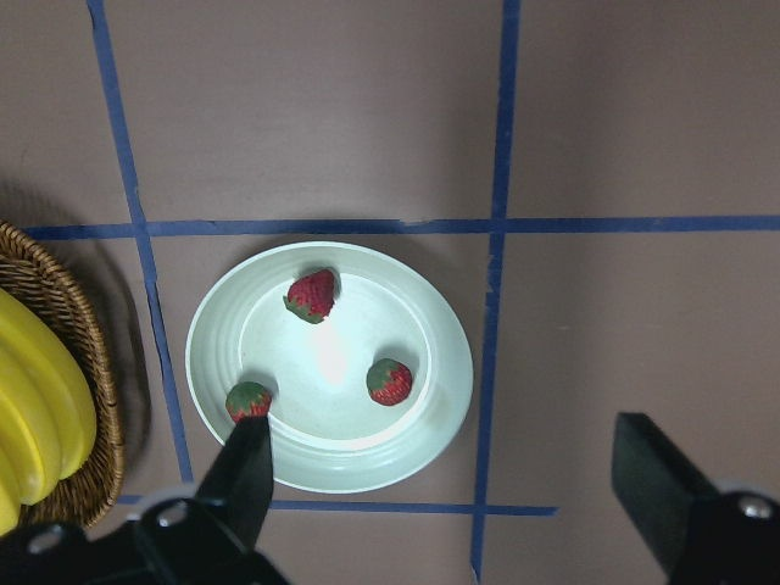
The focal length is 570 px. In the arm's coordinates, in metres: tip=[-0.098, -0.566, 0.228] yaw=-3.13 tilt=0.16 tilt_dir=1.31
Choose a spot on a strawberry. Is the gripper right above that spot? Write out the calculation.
Strawberry: pixel (388, 378)
Going straight down, the gripper lands at: (439, 228)
Gap right in the image: about -0.033 m
Gap up in the image: about -0.095 m
Image right, in the arm's axes = (cos(yaw), sin(yaw)) = (cos(-3.13), sin(-3.13)) = (-1.000, -0.012)
Image up, in the arm's axes = (-sin(yaw), cos(yaw)) = (0.012, -1.000)
Move = gap right * image right + gap up * image up = -0.033 * (-1.000, -0.012) + (-0.095) * (0.012, -1.000) = (0.032, 0.095) m
Goal = tip + move = (-0.098, -0.566) + (0.032, 0.095) = (-0.066, -0.471) m
Distance to move = sqrt(0.032^2 + 0.095^2) = 0.100 m
Lined up (within 0.02 m)? 0.100 >= 0.02, so no
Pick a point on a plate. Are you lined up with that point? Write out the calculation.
Plate: pixel (336, 444)
Going straight down, the gripper lands at: (439, 228)
Gap right in the image: about -0.076 m
Gap up in the image: about -0.165 m
Image right, in the arm's axes = (cos(yaw), sin(yaw)) = (cos(-3.13), sin(-3.13)) = (-1.000, -0.012)
Image up, in the arm's axes = (-sin(yaw), cos(yaw)) = (0.012, -1.000)
Move = gap right * image right + gap up * image up = -0.076 * (-1.000, -0.012) + (-0.165) * (0.012, -1.000) = (0.074, 0.166) m
Goal = tip + move = (-0.098, -0.566) + (0.074, 0.166) = (-0.024, -0.400) m
Distance to move = sqrt(0.074^2 + 0.166^2) = 0.182 m
Lined up (within 0.02 m)? 0.182 >= 0.02, so no
